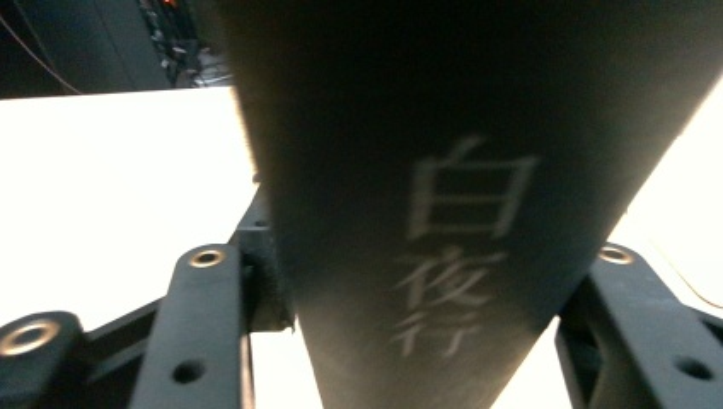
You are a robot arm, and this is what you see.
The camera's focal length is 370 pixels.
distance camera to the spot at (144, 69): 129.1 centimetres
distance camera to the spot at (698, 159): 24.6 centimetres
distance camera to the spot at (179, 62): 150.7 centimetres
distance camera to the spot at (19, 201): 21.5 centimetres
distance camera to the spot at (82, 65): 120.2 centimetres
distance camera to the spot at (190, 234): 19.9 centimetres
